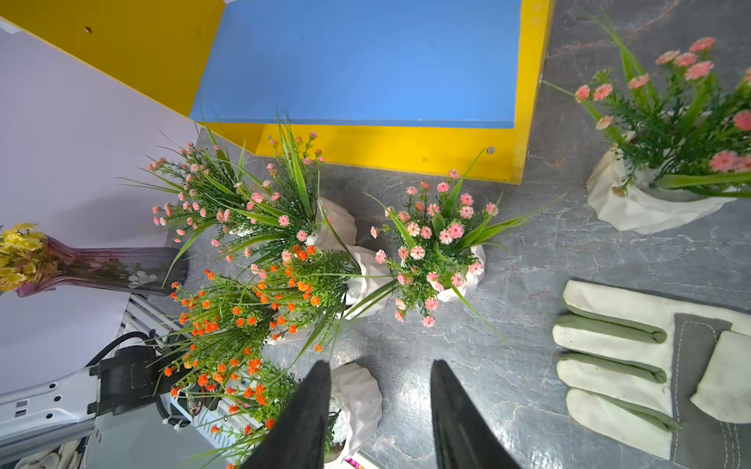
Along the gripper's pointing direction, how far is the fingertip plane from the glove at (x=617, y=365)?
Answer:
0.112 meters.
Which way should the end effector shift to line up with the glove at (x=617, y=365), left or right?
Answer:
For the glove at (x=617, y=365), it's right.
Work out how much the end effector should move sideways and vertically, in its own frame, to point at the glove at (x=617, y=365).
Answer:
It's 0.232 meters right and 0.138 meters down in the gripper's frame.
